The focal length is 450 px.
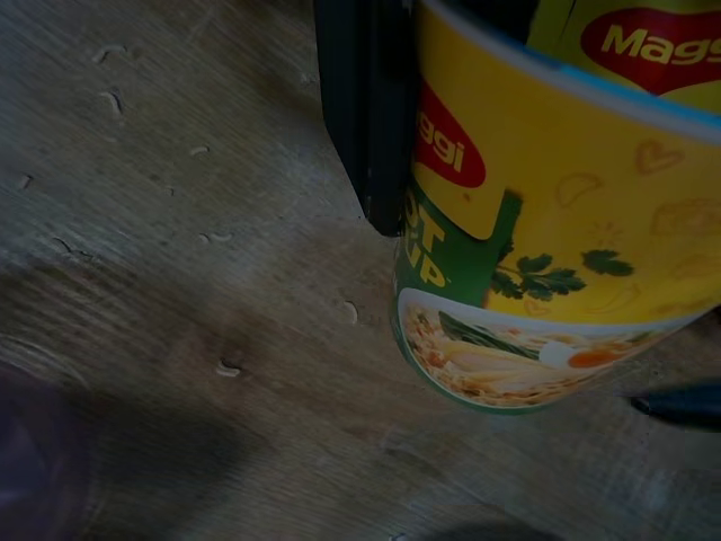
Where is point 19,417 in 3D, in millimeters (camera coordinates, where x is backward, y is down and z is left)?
(-162, 49, 124)

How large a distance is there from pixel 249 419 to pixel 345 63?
0.154 m

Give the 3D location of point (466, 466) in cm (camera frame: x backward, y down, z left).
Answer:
(-21.1, 8.7, -4.9)

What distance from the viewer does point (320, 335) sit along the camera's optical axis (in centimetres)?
18.6

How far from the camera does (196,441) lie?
0.180m

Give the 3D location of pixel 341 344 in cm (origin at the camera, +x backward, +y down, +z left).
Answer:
(-18.8, 2.6, 0.9)

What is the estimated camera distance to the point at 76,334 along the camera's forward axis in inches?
6.44

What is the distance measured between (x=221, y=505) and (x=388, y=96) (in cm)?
18.1

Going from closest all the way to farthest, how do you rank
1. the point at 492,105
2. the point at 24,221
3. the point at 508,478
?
the point at 492,105 → the point at 24,221 → the point at 508,478

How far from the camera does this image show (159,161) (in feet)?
0.528

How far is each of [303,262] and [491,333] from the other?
0.358 feet

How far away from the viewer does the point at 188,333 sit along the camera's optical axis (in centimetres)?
17.3

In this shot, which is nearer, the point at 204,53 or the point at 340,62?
the point at 340,62

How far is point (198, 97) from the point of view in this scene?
0.160 metres

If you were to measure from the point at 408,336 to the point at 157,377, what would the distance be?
0.359 feet

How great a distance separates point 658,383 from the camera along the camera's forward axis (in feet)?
0.771

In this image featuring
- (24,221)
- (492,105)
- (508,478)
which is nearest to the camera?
(492,105)

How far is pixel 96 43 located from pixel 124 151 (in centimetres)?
3.6

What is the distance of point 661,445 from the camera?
9.52 inches

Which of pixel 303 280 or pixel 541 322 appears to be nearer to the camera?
pixel 541 322

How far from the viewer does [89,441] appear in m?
0.169

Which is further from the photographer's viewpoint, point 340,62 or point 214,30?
point 214,30

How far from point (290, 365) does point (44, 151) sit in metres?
0.116
